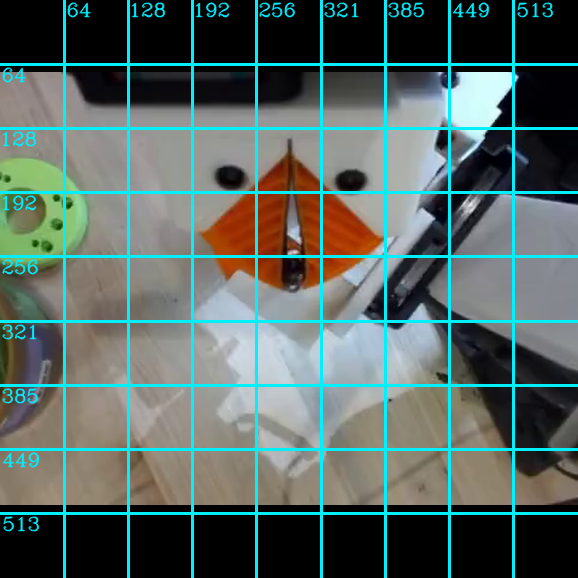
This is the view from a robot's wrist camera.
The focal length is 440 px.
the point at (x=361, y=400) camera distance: 38.6 centimeters.
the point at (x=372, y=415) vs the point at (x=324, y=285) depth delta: 17.5 centimeters.
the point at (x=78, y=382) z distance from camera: 36.5 centimeters.
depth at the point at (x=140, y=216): 38.4 centimeters.
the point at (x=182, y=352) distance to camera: 37.5 centimeters.
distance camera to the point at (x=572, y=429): 12.2 centimeters.
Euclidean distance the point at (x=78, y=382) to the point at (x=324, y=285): 25.6 centimeters.
